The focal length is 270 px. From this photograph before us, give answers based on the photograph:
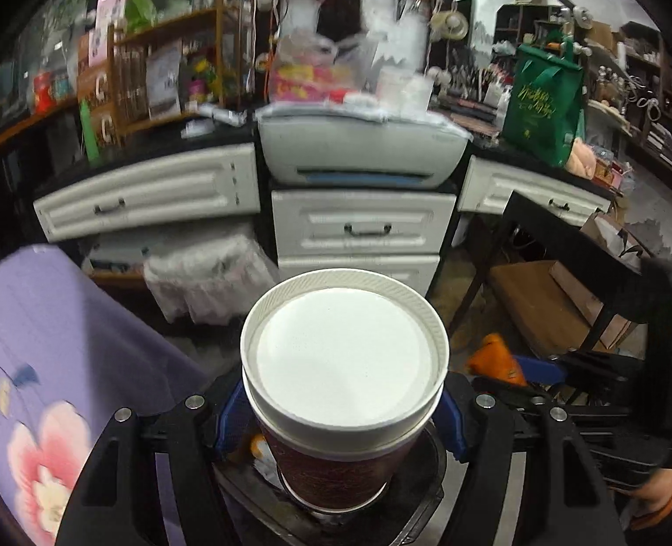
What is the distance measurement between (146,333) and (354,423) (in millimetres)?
330

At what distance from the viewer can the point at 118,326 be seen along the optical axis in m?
0.22

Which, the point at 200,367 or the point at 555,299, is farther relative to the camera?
the point at 555,299

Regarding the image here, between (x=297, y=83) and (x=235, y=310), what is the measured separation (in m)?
0.58

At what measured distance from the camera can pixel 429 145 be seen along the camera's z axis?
1.499ft

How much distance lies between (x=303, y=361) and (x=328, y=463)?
3.5cm

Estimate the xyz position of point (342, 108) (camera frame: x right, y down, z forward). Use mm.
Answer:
(11, -294, 416)

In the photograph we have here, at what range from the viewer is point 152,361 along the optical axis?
0.27 metres

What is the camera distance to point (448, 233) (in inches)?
26.50

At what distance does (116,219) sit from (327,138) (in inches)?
21.95

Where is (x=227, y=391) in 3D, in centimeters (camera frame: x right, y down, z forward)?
(-3.8, 4.2, 8.3)

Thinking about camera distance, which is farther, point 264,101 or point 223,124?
point 264,101

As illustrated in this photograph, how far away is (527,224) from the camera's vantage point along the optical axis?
1.521 feet

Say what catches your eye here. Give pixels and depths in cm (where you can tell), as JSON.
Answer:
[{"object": "red paper cup", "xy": [344, 370], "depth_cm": 7.4}, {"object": "dark trash bin", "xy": [421, 506]}, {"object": "peel", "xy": [494, 357], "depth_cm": 14.3}, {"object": "purple flowered tablecloth", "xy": [55, 357]}]

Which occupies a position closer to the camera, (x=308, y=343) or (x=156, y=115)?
(x=308, y=343)

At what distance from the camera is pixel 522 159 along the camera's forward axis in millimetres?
528

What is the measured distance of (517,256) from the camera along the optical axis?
0.94 meters

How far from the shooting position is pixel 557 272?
0.61m
